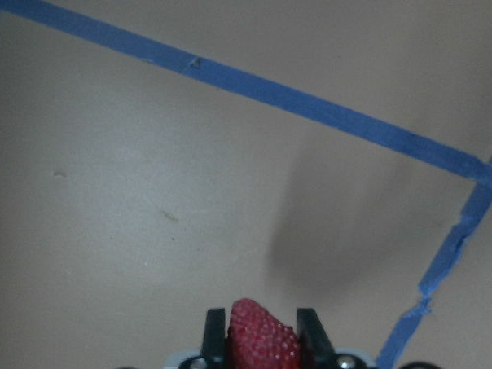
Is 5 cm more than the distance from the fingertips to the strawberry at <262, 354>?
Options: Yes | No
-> Yes
